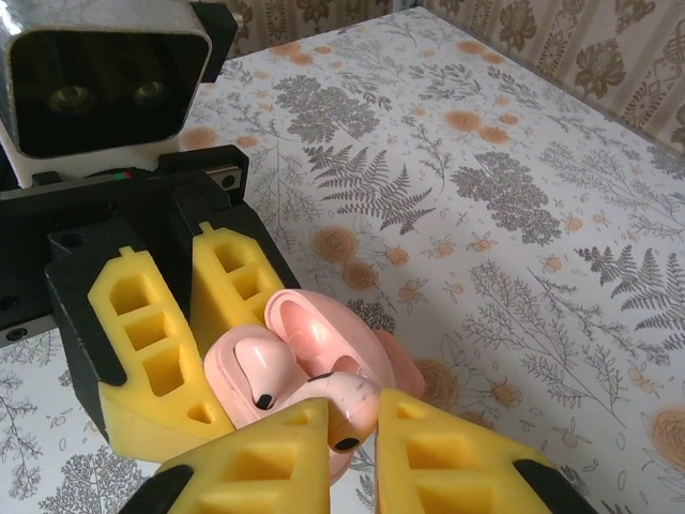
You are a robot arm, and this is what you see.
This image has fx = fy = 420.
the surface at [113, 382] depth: 4.0 in.
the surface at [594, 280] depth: 14.0 in.
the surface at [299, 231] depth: 15.2 in.
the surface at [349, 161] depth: 17.5 in.
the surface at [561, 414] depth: 11.3 in.
